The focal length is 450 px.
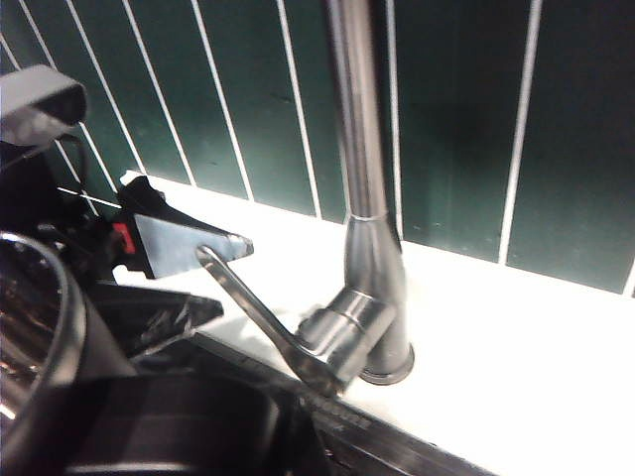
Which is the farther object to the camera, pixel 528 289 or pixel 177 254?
pixel 528 289

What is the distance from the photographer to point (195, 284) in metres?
0.44

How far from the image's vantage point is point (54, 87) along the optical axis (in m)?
0.20

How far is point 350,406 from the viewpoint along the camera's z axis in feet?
1.03

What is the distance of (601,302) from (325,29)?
24.7 cm

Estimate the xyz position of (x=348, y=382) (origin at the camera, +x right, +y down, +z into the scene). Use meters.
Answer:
(0.014, 0.082, 0.253)

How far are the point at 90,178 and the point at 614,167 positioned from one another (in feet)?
1.86

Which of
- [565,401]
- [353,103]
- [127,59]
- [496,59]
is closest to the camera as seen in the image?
[353,103]

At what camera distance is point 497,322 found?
1.147 ft

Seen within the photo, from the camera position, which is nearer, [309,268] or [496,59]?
[496,59]

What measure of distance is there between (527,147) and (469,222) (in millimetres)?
70

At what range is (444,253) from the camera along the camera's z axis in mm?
350

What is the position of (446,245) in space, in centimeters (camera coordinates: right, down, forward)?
(9.4, 0.7, 34.4)

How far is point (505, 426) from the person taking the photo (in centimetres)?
29.4

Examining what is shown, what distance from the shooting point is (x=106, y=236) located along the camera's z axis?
0.26 meters

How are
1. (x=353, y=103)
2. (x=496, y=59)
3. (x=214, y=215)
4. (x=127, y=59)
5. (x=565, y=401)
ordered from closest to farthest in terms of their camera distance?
(x=353, y=103)
(x=496, y=59)
(x=565, y=401)
(x=127, y=59)
(x=214, y=215)

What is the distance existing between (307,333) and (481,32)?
19.0cm

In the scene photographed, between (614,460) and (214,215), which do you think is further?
(214,215)

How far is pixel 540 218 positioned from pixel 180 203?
1.151 ft

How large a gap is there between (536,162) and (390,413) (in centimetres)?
18.9

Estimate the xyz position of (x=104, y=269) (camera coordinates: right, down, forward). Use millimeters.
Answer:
(-120, 18, 250)

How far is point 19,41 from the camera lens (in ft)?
1.57

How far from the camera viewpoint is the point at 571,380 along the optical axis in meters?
0.31
